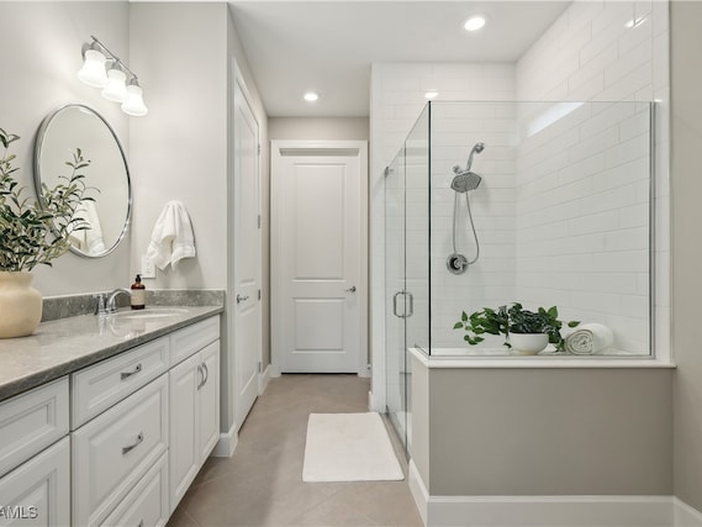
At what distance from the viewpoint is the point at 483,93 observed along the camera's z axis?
3.02 metres

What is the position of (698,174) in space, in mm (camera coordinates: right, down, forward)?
(1378, -352, 1560)

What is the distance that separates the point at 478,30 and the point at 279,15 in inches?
51.4

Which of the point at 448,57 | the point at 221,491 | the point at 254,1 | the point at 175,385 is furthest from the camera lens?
the point at 448,57

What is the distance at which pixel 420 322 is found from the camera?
2.04 metres

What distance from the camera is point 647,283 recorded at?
1769 millimetres

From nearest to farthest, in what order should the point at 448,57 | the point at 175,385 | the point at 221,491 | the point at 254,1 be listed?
the point at 175,385, the point at 221,491, the point at 254,1, the point at 448,57

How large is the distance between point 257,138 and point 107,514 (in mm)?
2864

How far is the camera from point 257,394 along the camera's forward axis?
331 centimetres

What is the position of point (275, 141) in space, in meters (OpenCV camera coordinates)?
(-0.78, -1.26, 4.01)

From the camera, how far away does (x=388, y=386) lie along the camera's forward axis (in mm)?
2968

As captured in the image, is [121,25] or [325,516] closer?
[325,516]

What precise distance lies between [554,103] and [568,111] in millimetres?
82

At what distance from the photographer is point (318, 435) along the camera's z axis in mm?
2583

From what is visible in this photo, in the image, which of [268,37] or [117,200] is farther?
[268,37]

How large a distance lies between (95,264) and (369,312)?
2572 millimetres

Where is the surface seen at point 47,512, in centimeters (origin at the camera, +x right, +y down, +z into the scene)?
(-70, 57, 88)

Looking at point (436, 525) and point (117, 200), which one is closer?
point (436, 525)

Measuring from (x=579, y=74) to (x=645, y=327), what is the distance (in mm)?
1506

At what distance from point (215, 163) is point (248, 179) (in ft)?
2.15

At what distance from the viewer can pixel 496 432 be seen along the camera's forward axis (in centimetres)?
167

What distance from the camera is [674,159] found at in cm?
167

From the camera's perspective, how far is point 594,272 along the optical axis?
6.43 feet
